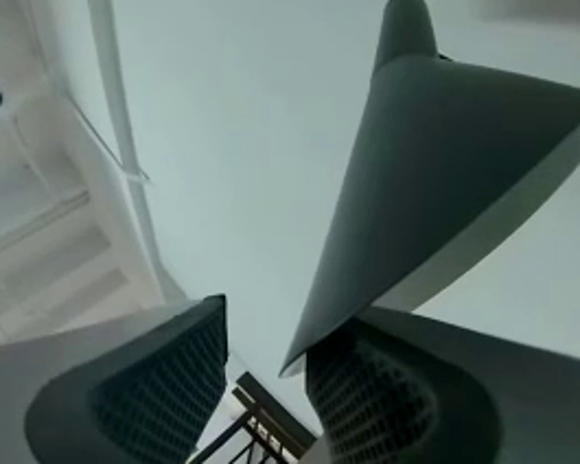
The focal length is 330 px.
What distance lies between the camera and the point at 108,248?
3.503 meters

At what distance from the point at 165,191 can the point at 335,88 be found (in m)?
0.953

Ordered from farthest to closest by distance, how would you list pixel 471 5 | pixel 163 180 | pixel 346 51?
pixel 163 180 > pixel 346 51 > pixel 471 5

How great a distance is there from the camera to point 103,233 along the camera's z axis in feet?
10.642

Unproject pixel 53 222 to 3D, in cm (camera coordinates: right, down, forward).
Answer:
(-209.7, 1.9, 260.3)

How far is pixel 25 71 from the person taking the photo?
1415 mm

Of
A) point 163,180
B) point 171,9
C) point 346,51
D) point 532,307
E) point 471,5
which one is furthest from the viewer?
point 163,180

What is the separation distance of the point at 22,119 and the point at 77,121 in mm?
632

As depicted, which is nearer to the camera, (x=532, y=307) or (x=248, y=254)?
(x=532, y=307)

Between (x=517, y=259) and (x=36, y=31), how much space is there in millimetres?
2137

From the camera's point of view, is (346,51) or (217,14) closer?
(346,51)

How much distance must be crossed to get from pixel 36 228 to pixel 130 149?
81.57 inches

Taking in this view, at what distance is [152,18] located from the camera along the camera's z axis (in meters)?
0.609

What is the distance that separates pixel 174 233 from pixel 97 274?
9.413 feet

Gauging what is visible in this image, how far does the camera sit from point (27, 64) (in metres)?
1.398

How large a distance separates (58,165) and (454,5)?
2.756m

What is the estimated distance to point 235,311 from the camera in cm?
144.8

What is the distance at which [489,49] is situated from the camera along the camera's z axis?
26.2 centimetres

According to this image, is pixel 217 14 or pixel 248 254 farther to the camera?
pixel 248 254

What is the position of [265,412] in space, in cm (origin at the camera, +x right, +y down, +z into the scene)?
(-17.2, 143.5, 260.9)

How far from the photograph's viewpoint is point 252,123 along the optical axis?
23.22 inches

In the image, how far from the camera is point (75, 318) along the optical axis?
3.868 meters

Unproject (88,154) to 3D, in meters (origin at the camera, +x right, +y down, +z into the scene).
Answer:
(-1.169, -0.397, 1.686)
